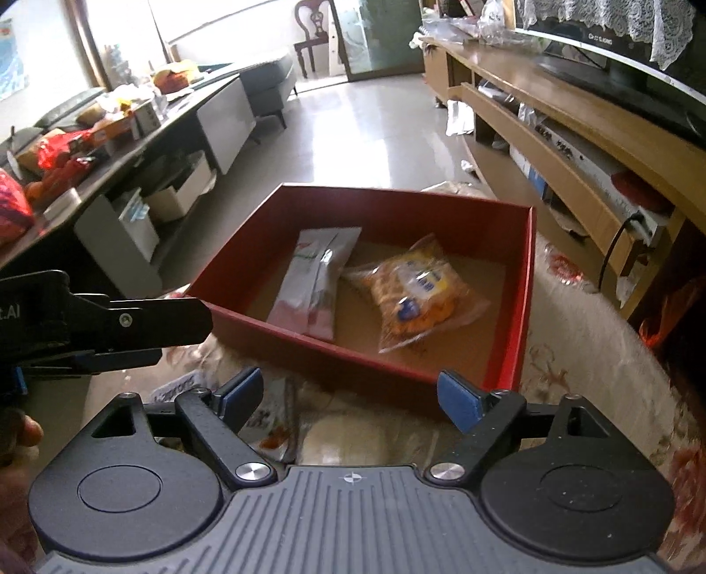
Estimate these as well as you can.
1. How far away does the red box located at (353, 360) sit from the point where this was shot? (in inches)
7.9 in.
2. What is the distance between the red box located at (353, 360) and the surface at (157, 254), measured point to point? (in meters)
0.756 m.
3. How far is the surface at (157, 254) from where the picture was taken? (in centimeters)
74.2 cm.
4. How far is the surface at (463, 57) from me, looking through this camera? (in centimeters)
62.6 cm.
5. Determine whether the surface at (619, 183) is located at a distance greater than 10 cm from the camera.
Yes.
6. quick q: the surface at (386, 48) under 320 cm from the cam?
Yes.
